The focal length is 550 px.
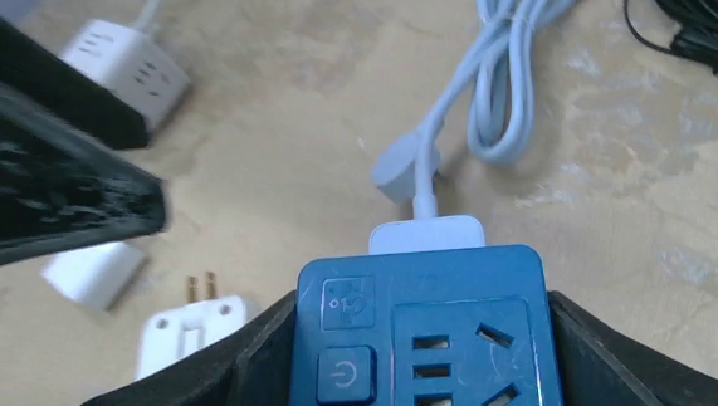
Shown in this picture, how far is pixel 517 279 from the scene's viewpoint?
12.1 cm

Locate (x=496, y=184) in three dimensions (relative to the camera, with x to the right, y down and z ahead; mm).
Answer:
(75, -10, 290)

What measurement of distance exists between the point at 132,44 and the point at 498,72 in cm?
24.4

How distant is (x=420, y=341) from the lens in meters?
0.12

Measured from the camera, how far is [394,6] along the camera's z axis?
0.38 meters

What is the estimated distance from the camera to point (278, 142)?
0.37 m

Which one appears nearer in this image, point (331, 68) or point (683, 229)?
point (683, 229)

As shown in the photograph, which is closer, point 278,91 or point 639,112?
point 639,112

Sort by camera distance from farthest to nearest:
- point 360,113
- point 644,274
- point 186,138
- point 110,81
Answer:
point 186,138, point 110,81, point 360,113, point 644,274

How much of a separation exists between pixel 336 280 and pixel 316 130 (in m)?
0.24

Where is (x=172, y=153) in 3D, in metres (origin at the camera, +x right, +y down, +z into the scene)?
(-0.128, -0.034, 0.402)

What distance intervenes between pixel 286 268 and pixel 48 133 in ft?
0.67

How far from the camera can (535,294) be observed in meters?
0.12

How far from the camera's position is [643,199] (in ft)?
0.83

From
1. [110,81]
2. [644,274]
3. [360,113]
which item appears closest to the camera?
[644,274]

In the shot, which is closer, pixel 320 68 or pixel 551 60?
pixel 551 60

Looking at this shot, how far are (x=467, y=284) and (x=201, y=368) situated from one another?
0.193 ft

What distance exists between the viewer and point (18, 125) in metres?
0.12

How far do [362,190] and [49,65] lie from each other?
16.7cm

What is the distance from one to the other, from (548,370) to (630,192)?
18.1cm

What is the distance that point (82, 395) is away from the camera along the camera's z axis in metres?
0.34

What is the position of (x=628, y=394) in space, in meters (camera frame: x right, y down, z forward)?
(0.042, 0.030, 0.079)

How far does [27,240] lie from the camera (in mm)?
128
